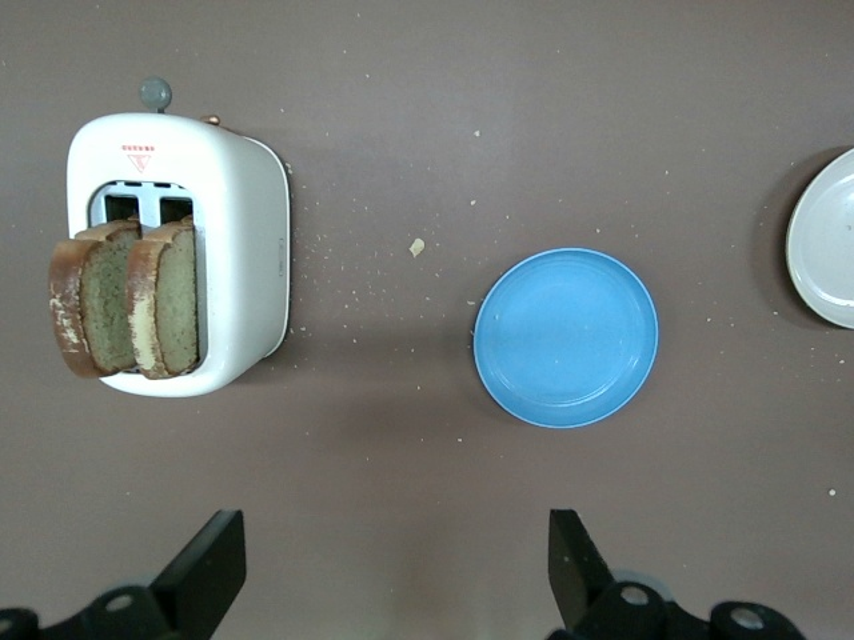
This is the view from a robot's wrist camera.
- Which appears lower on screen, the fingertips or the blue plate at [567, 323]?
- The fingertips.
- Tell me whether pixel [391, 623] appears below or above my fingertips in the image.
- Below.
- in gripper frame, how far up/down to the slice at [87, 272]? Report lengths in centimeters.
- 8.2 centimeters up.
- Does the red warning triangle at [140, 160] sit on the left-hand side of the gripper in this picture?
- Yes.
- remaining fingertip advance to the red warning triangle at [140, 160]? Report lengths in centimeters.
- 22.9 centimeters.
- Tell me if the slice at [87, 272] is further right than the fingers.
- No.
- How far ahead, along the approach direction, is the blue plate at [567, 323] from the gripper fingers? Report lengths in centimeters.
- 40.5 centimeters.
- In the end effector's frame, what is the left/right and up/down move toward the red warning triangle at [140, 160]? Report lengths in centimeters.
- 20.4 centimeters to the left / 16.5 centimeters up.
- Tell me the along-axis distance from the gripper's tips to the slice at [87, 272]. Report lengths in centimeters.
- 17.8 centimeters.
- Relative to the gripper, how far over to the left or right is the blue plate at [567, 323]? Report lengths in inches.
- 6.2 inches to the right.
